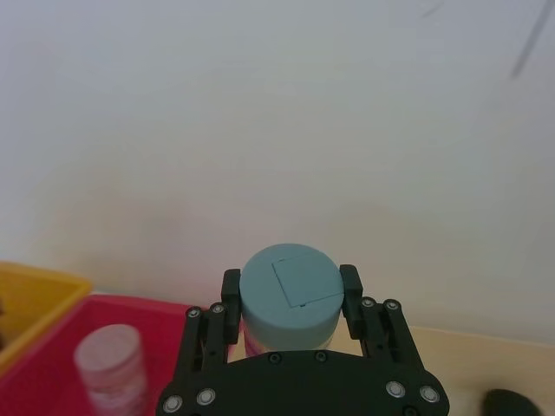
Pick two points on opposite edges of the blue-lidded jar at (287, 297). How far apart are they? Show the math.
Physical span ~ 4.6 cm
Edges: (242, 302), (343, 293)
Span in pixels = sqrt((343 - 242)**2 + (302 - 293)**2) = 101 px
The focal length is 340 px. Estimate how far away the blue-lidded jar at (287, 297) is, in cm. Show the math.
Depth = focal length * physical span / span in pixels = 340 * 4.6 / 101 = 15.5 cm
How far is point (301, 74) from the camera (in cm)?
29.2
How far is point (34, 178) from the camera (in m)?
0.414
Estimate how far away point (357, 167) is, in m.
0.322
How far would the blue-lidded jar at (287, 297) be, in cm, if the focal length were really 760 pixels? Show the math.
Depth = focal length * physical span / span in pixels = 760 * 4.6 / 101 = 34.6 cm
